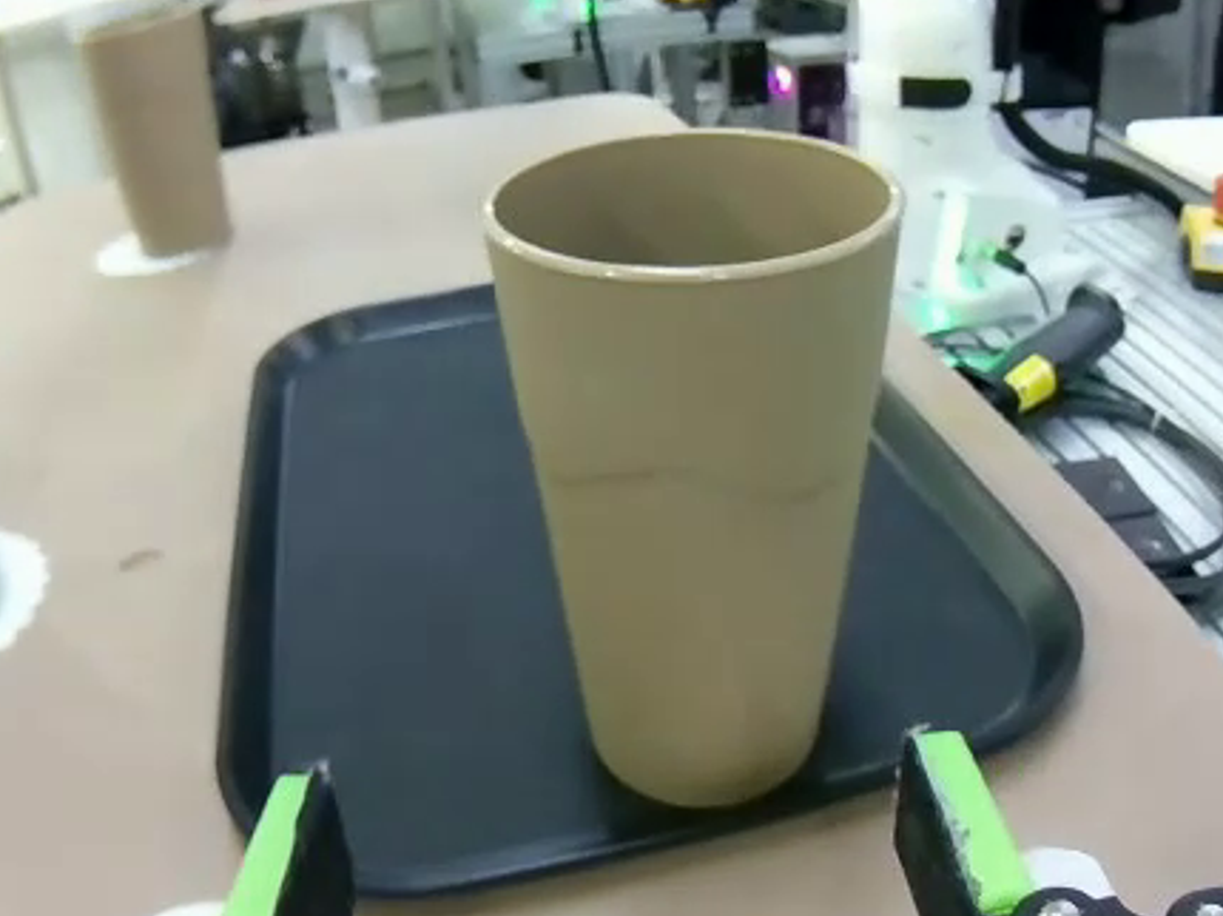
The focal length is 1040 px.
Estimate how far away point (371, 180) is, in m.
0.744
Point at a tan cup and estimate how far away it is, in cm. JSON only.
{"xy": [692, 283], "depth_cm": 16.9}
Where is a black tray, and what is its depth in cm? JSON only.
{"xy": [396, 613], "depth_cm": 34.0}
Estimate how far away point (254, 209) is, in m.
0.718
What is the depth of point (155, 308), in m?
0.584
